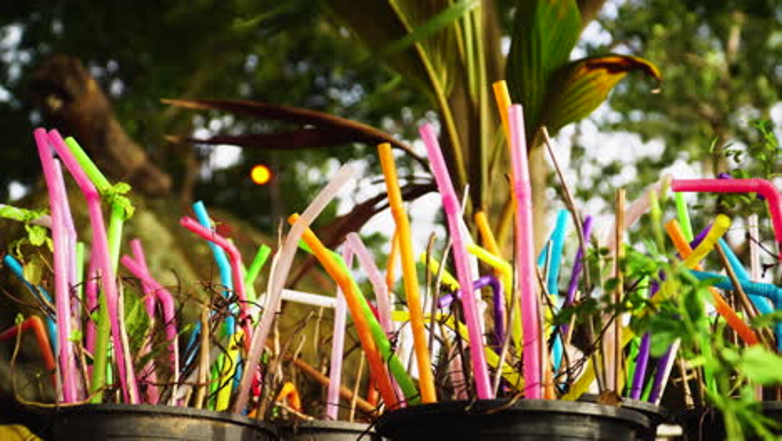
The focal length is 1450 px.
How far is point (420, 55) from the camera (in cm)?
130.0
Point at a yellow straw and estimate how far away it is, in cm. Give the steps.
Location: (408, 273)
Endpoints: (385, 142), (431, 400)
Apparent size = √((431 - 385)² + (400 - 142)²) = 262 px
Physical size ≈ 16.0 cm
Depth = focal length × physical size / apparent size = 1450 × 16.0 / 262 = 88.5 cm
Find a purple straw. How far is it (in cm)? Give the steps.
Location: (577, 268)
Endpoints: (563, 333), (589, 216)
Apparent size = √((589 - 563)² + (333 - 216)²) = 120 px
Physical size ≈ 7.6 cm
Depth = focal length × physical size / apparent size = 1450 × 7.6 / 120 = 91.8 cm
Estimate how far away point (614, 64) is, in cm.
119.2
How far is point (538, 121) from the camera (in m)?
1.202
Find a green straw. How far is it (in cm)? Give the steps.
Location: (116, 254)
Endpoints: (76, 141), (102, 398)
Apparent size = √((102 - 76)² + (398 - 141)²) = 258 px
Physical size ≈ 16.7 cm
Depth = focal length × physical size / apparent size = 1450 × 16.7 / 258 = 93.9 cm
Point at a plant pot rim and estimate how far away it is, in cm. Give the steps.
Location: (517, 406)
Endpoints: (380, 416), (647, 416)
Apparent size = 647 - 380 = 267 px
Physical size ≈ 15.0 cm
Depth = focal length × physical size / apparent size = 1450 × 15.0 / 267 = 81.5 cm
